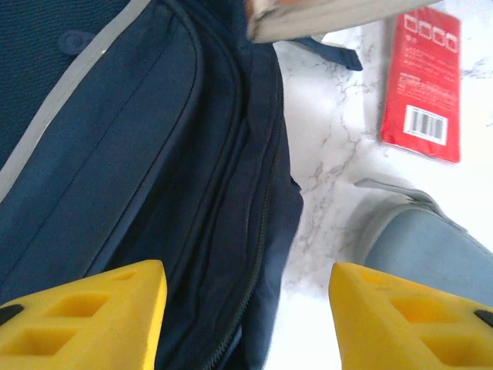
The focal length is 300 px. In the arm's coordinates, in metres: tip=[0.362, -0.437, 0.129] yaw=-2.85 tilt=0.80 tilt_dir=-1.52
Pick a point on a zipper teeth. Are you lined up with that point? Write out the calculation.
Zipper teeth: pixel (257, 261)
Spot straight below the gripper: (230, 273)
Error right in the picture ≈ 0.009 m
Error up in the picture ≈ 0.006 m
Picture right, in the arm's axes = (cos(yaw), sin(yaw)) = (cos(-2.85), sin(-2.85)) = (-0.958, -0.287)
Picture up, in the arm's axes = (-sin(yaw), cos(yaw)) = (0.287, -0.958)
Move = error right * picture right + error up * picture up = 0.009 * (-0.958, -0.287) + 0.006 * (0.287, -0.958) = (-0.007, -0.008) m
New position = tip + move = (0.362, -0.437) + (-0.007, -0.008) = (0.355, -0.445) m
Length of the move = sqrt((-0.007)^2 + (-0.008)^2) = 0.011 m
Lined up (within 0.02 m)? 0.011 < 0.02, so yes
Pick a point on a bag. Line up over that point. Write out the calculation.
Bag: pixel (151, 156)
Spot straight below the gripper: (230, 273)
Error right in the picture ≈ -0.036 m
Error up in the picture ≈ 0.050 m
Picture right, in the arm's axes = (cos(yaw), sin(yaw)) = (cos(-2.85), sin(-2.85)) = (-0.958, -0.287)
Picture up, in the arm's axes = (-sin(yaw), cos(yaw)) = (0.287, -0.958)
Move = error right * picture right + error up * picture up = -0.036 * (-0.958, -0.287) + 0.050 * (0.287, -0.958) = (0.049, -0.038) m
New position = tip + move = (0.362, -0.437) + (0.049, -0.038) = (0.411, -0.475) m
Length of the move = sqrt(0.049^2 + (-0.038)^2) = 0.062 m
Lined up to begin with (within 0.02 m)? 0.062 >= 0.02, so no
